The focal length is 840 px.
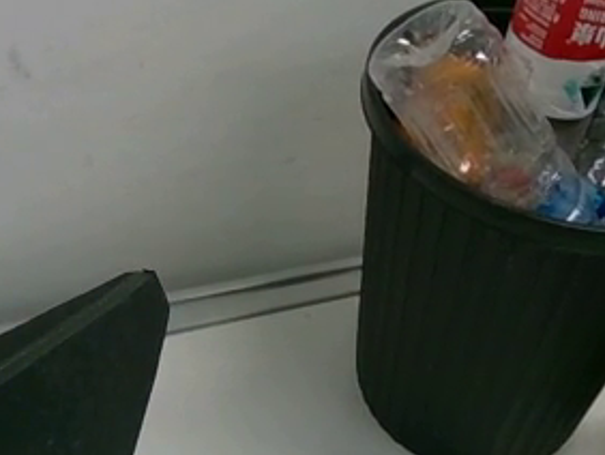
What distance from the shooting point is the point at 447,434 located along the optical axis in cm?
56.8

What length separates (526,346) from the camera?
47.5 cm

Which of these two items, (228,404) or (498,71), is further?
(228,404)

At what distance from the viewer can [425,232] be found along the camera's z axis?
1.502 ft

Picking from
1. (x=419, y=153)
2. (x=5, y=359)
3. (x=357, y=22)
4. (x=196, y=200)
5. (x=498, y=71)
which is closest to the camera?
(x=5, y=359)

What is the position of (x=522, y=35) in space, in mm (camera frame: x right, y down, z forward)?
(120, -105, 444)

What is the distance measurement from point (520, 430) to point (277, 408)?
7.15 inches

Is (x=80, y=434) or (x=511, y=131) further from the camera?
(x=511, y=131)

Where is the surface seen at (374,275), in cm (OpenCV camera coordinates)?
(4.8, 3.1, 54.3)

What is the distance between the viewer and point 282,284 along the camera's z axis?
2.396ft

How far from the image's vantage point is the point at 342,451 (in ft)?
1.999

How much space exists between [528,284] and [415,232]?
0.070 metres

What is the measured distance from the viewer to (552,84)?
444 mm

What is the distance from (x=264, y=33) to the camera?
0.610 m

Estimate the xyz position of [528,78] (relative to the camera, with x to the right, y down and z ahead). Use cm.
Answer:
(12.4, -8.2, 44.7)

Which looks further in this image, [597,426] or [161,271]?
[161,271]

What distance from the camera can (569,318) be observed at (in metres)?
0.452

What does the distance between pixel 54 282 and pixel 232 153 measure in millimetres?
176

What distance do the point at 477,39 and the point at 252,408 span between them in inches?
13.79

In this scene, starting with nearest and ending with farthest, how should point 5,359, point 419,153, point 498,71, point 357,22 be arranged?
point 5,359
point 498,71
point 419,153
point 357,22

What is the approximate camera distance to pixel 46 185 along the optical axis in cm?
64.6

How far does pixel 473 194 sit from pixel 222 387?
11.98 inches

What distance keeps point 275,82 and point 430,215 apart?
0.779 ft
